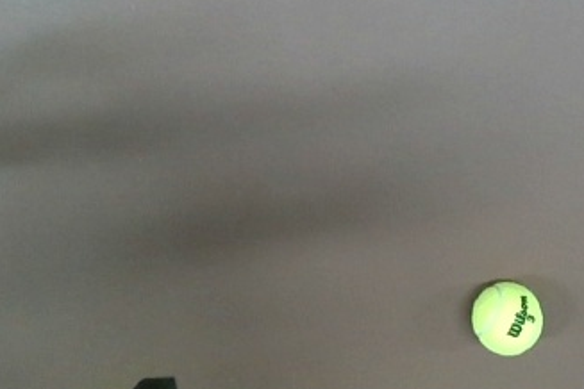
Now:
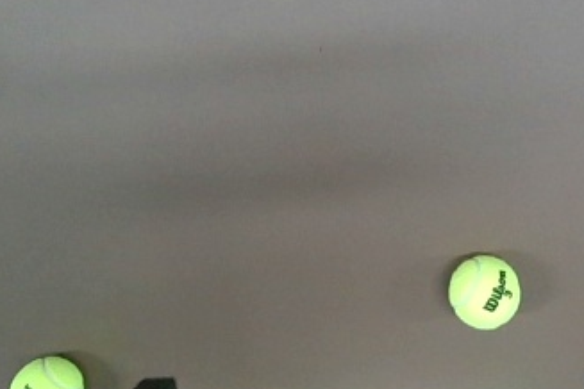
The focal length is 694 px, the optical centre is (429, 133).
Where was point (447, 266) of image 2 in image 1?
[469, 295]
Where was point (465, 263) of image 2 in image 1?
[486, 290]
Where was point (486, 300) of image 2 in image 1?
[510, 326]
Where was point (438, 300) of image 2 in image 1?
[462, 329]
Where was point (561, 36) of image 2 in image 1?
[566, 63]
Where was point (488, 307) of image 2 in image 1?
[512, 333]
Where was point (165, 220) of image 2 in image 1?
[189, 264]
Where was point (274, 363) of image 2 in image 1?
out of view
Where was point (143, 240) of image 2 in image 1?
[168, 285]
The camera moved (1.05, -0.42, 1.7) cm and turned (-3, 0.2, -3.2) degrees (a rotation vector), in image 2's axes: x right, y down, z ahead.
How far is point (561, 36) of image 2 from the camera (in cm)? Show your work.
In image 1: (566, 63)
Lens distortion: small
Without the rotation = (566, 63) rotated by (3, -0.2, 3.2) degrees = (569, 34)
Shift in x = 569 - 561 = 8 px, too small to triangulate
Estimated depth: about 62.6 cm
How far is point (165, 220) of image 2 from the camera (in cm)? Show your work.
In image 1: (189, 264)
Lens distortion: small
Without the rotation = (189, 264) rotated by (3, -0.2, 3.2) degrees = (182, 213)
Shift in x = 182 - 165 = 17 px
Pixels from centre = 182 - 429 = -247 px
Depth = (focal length * move right - pixels from centre * move ahead) / shift = (694 * 1.05 - (-247) * 1.7) / 17 = (728.7 - (-419.9)) / 17 = 1148.6 / 17 = 67.6 cm
